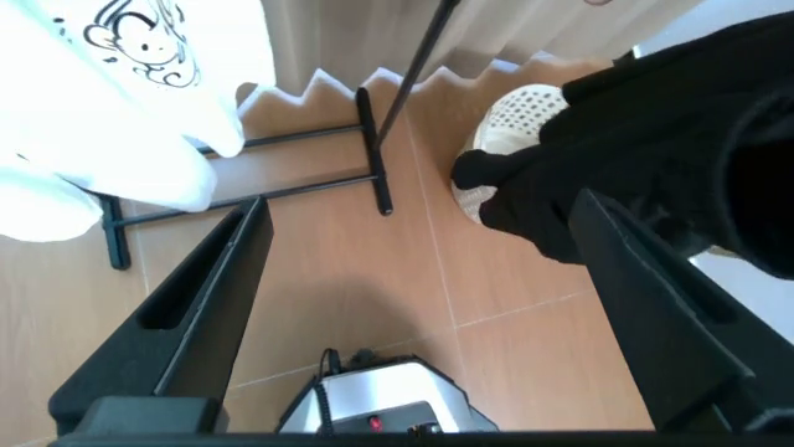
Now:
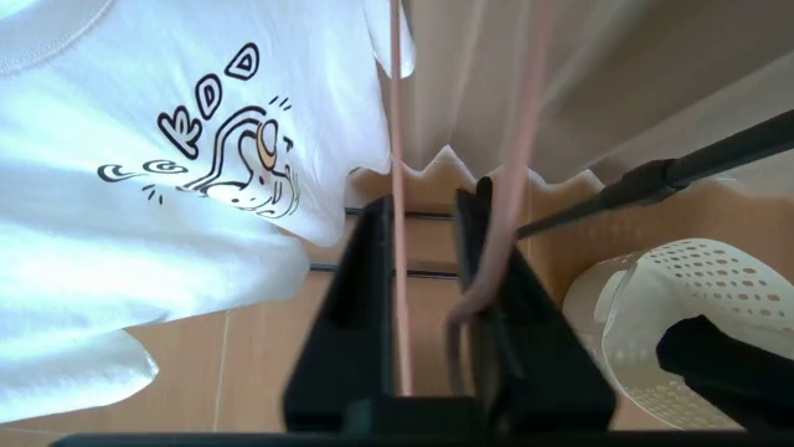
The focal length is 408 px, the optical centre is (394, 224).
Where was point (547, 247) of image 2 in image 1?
[424, 139]
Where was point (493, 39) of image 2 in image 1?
out of view
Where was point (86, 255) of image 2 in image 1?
[30, 61]
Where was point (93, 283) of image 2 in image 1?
[39, 104]
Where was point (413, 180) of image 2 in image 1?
[294, 108]
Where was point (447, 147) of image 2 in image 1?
[319, 70]
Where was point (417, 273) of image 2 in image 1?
[322, 188]
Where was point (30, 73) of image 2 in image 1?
out of view
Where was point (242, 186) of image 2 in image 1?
[153, 26]
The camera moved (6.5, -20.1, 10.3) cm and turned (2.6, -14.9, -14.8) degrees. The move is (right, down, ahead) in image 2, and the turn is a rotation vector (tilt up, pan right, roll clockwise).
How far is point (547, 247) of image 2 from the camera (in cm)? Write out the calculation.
Match in image 1: (424, 139)
Lens distortion: small
With the camera's turn undone = (424, 139) rotated by (-2.6, 14.9, 14.8) degrees = (553, 179)
Parallax in y = 179 - 247 = -68 px
Pixels from centre = 179 - 224 = -45 px
Depth = (focal length * move down - pixels from centre * move ahead) / parallax = (408 * (-20.1) - (-45) * 10.3) / (-68) = (-8200.8 - (-463.5)) / (-68) = -7737.3 / (-68) = 113.8 cm
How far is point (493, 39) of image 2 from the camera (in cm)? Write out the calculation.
Match in image 1: out of view, so can't triangulate
Estimated depth ≈ 57.9 cm
